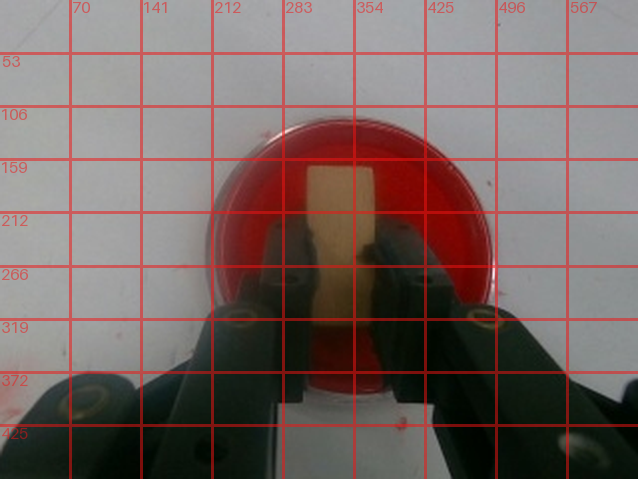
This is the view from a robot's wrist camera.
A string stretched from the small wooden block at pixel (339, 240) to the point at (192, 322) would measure 5.5 centimeters.
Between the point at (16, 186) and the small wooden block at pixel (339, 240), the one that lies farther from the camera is the point at (16, 186).
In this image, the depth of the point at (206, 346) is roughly 6.5 centimeters.
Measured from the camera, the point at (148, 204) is 13.0 centimeters away.
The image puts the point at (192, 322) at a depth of 12.4 centimeters.
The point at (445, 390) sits 7.4 centimeters from the camera.
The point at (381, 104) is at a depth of 14.6 centimeters.
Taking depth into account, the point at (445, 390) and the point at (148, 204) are 9.9 centimeters apart.
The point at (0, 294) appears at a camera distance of 11.9 centimeters.
